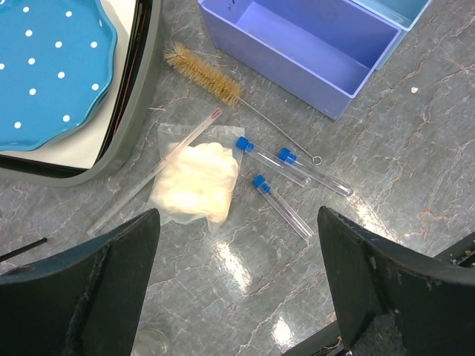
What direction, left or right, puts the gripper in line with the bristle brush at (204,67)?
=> left
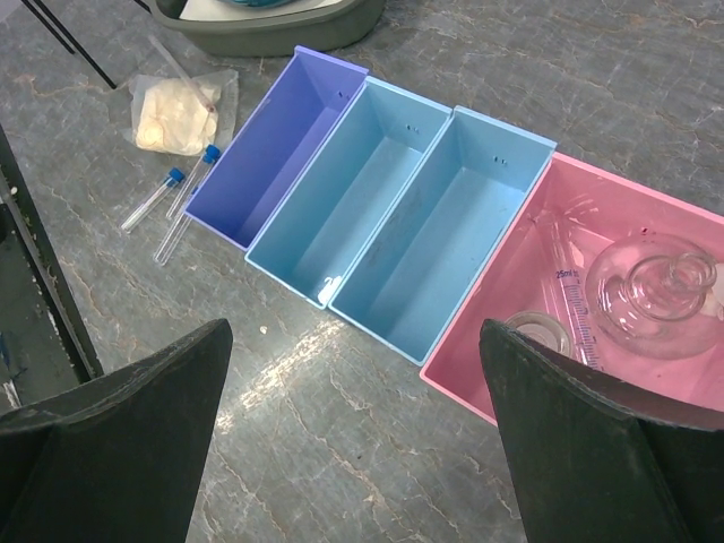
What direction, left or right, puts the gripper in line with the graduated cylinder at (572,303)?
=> right
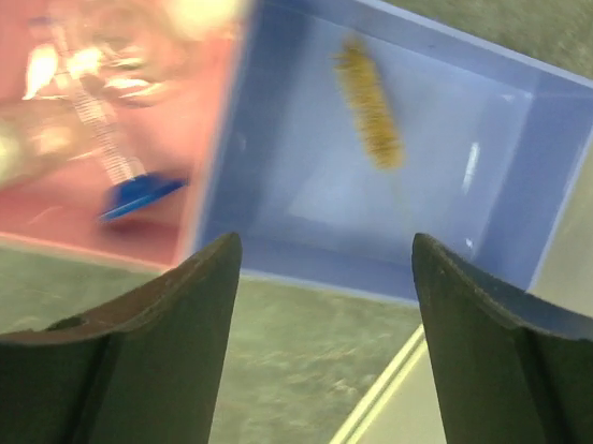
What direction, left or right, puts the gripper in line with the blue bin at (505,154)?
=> right
